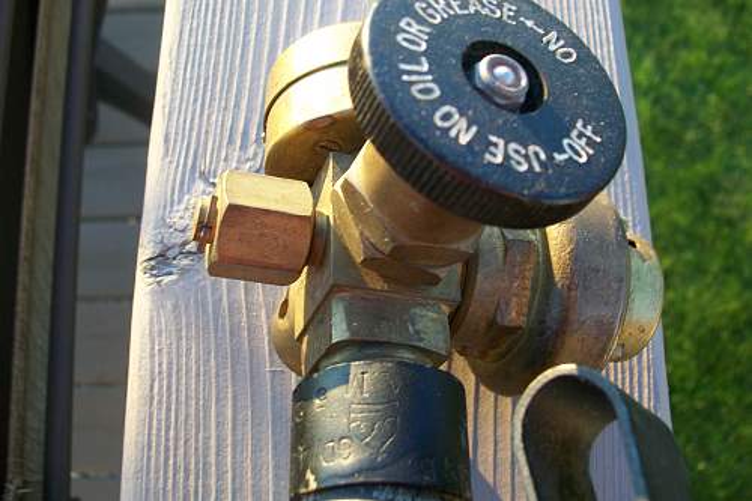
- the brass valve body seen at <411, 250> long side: 9 cm
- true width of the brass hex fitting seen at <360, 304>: 3 cm
